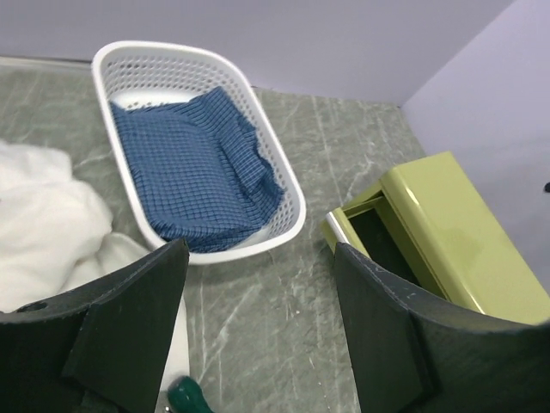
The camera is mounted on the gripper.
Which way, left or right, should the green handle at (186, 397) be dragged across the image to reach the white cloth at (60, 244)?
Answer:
Left
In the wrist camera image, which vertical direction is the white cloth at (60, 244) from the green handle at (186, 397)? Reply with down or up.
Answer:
Up
